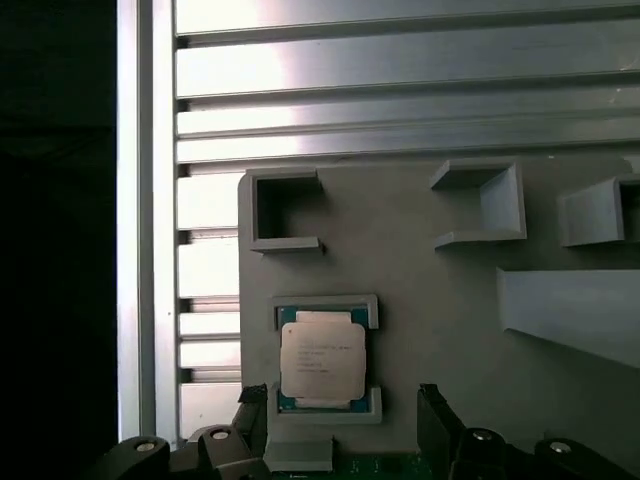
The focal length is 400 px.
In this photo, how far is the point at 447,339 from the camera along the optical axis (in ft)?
0.700

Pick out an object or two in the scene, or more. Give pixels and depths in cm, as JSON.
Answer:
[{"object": "grey fixture plate", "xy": [431, 330], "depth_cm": 21.4}, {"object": "cpu", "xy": [322, 360], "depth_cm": 20.1}]

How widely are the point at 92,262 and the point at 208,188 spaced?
1.047 m

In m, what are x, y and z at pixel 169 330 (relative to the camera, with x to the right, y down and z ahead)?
(-0.086, 0.050, 0.230)

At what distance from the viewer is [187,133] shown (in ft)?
0.780

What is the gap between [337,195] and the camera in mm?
223

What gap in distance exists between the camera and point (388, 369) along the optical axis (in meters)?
0.214

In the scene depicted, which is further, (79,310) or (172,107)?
(79,310)

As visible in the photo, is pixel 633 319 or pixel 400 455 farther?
pixel 400 455

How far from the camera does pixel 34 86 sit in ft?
3.785

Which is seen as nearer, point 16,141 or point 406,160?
point 406,160

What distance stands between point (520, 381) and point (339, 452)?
10.4cm

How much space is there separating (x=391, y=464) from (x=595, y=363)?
0.397 feet

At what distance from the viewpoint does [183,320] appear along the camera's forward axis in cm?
23.0

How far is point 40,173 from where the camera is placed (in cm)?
112.9

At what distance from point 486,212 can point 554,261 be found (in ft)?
0.153

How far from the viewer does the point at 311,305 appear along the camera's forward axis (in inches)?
8.18

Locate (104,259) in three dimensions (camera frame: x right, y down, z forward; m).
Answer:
(-0.599, 0.043, 1.107)
